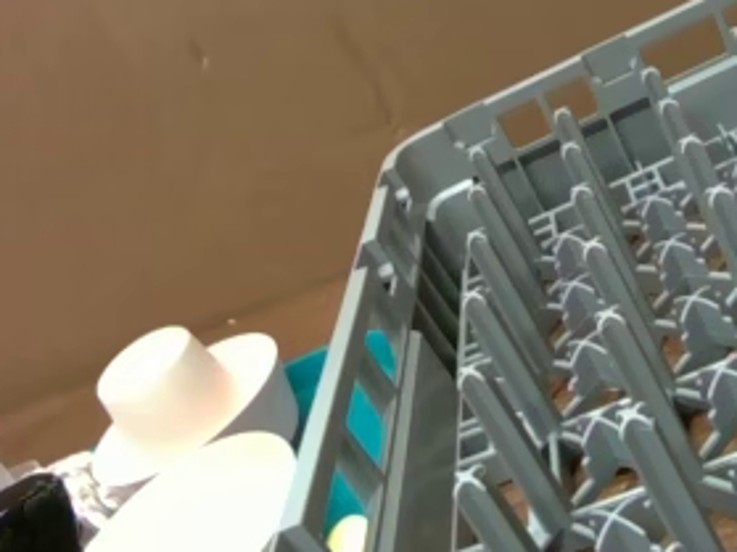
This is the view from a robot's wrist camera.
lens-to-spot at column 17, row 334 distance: 81.7 cm
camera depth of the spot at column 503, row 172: 54.0 cm
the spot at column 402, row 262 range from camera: 46.5 cm
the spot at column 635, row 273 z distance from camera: 44.8 cm
